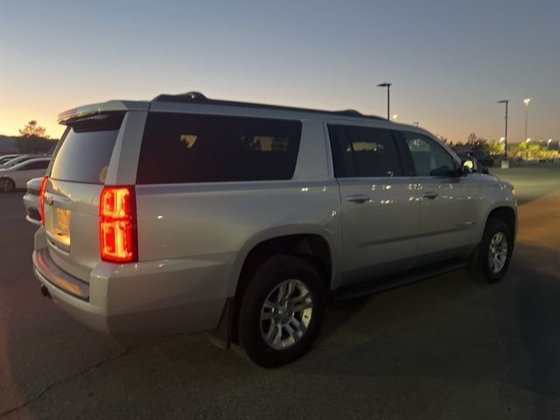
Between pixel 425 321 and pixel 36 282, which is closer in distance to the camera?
pixel 425 321

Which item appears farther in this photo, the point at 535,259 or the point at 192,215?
the point at 535,259

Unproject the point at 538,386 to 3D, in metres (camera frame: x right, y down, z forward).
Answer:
(1.79, 1.22, 3.29)

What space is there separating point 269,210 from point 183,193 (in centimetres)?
67

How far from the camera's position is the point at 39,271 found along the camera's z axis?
3705 mm

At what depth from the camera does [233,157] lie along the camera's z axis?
11.1 feet

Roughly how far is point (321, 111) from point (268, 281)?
1.61m

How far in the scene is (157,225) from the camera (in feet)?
9.58

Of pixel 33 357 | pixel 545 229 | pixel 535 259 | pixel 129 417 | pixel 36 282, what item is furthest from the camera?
pixel 545 229

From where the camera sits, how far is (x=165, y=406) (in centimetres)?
305

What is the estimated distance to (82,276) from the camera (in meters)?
3.14

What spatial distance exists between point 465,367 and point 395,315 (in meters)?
1.20

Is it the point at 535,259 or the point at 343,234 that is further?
the point at 535,259

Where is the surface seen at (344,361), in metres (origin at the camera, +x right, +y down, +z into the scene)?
(0.50, 1.18, 3.69)

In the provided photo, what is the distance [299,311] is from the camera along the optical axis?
376 centimetres

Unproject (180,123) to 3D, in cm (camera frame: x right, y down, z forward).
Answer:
(-67, -58, 318)

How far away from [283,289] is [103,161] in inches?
62.4

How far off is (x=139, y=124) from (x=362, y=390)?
90.8 inches

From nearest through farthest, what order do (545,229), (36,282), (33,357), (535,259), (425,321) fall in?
(33,357) → (425,321) → (36,282) → (535,259) → (545,229)

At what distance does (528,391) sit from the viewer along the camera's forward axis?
127 inches

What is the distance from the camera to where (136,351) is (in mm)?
3871

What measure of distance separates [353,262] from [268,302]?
3.13 feet

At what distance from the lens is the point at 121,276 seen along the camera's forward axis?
2852 millimetres
